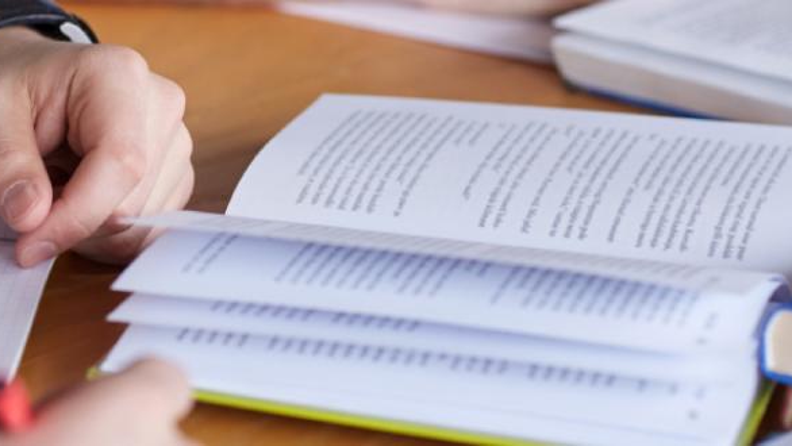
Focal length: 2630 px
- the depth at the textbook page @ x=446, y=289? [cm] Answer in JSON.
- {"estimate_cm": 92.9}
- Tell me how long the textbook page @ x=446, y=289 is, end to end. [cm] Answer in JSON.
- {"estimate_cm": 22.0}
